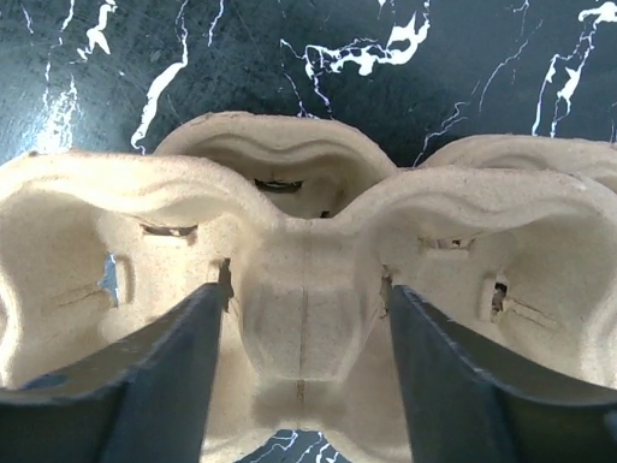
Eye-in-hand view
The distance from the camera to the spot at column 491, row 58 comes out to 10 inches.
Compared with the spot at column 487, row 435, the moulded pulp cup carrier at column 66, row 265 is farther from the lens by 4 inches.
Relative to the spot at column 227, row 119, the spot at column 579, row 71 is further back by 3 inches.
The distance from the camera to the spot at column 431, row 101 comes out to 10 inches.
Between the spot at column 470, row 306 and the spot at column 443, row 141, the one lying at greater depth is the spot at column 443, row 141.
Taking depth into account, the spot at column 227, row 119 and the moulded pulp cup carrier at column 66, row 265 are 3 inches apart.
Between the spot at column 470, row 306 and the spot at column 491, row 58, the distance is 5 inches.
